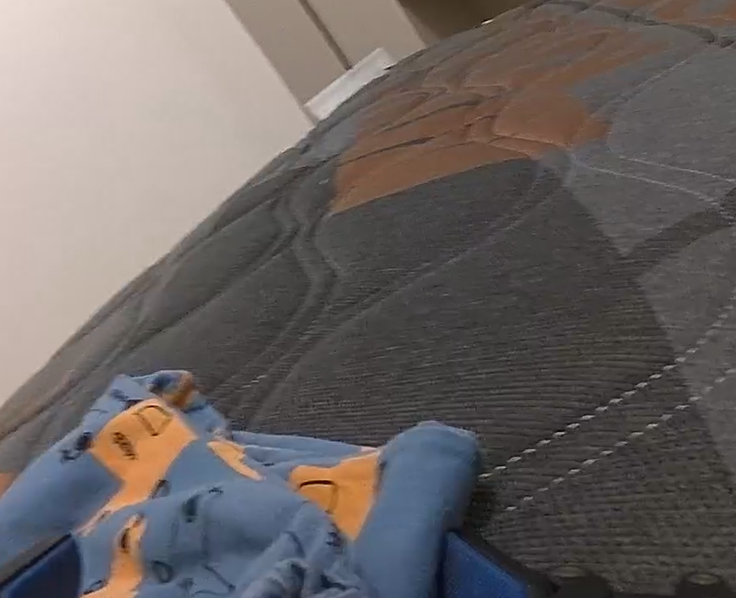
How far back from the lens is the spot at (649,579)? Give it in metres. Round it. 0.13
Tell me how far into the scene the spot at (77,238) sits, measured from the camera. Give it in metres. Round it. 1.55
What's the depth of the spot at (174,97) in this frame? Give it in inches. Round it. 71
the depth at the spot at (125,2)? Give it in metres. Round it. 1.73
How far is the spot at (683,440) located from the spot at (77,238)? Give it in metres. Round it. 1.65
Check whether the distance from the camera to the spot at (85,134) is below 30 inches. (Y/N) N
